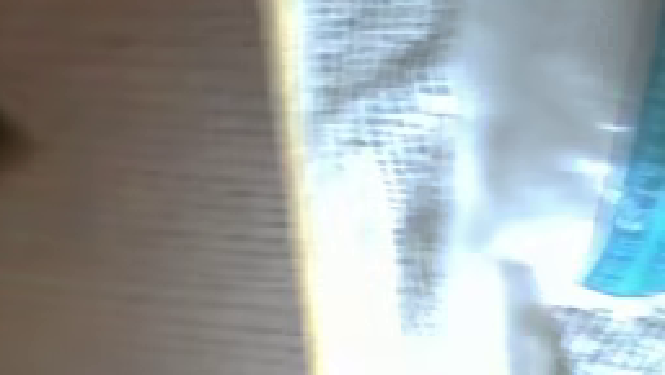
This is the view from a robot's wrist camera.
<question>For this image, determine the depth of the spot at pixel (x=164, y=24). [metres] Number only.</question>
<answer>0.192</answer>
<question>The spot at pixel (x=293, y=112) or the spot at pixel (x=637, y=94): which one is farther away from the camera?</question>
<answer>spot at pixel (x=293, y=112)</answer>
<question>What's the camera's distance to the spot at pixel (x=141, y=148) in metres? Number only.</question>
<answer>0.204</answer>
